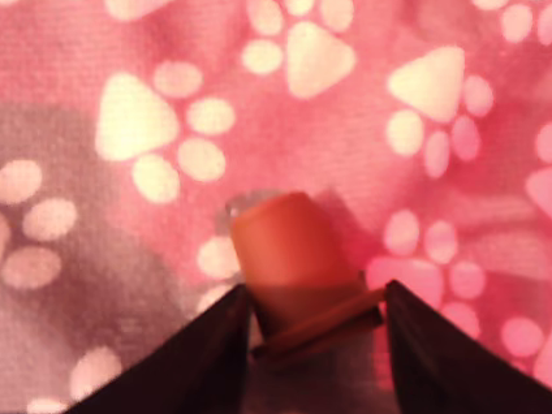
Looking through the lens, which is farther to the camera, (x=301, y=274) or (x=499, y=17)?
(x=499, y=17)

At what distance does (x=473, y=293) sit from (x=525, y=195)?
3.0 cm

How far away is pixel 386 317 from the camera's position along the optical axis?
125 mm

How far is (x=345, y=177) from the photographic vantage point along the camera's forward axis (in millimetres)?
143

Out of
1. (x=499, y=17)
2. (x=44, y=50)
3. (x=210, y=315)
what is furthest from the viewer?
(x=499, y=17)

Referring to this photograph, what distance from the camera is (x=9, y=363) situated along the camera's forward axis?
0.128 m

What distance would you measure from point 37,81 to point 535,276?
13.1 cm

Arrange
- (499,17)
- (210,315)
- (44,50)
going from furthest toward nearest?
(499,17) > (44,50) > (210,315)

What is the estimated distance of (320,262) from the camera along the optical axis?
0.399 ft

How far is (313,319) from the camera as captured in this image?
11.5 centimetres

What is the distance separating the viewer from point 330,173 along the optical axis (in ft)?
0.466

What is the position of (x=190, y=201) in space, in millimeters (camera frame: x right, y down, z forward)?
(-20, -1, 137)

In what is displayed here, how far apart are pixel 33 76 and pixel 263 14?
56 mm

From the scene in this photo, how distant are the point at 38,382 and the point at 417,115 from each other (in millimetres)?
107

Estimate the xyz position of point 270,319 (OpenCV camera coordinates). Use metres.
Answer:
(-0.001, 0.023, 0.120)

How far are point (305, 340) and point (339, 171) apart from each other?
4.5 cm

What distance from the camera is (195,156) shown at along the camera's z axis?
137mm

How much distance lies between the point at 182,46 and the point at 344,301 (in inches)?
2.79

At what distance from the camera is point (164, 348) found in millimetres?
100

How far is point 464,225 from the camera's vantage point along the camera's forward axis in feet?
0.486

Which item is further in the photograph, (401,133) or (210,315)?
(401,133)

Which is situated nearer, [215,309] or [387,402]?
[215,309]

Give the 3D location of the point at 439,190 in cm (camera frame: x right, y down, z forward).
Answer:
(4.1, -0.4, 14.7)
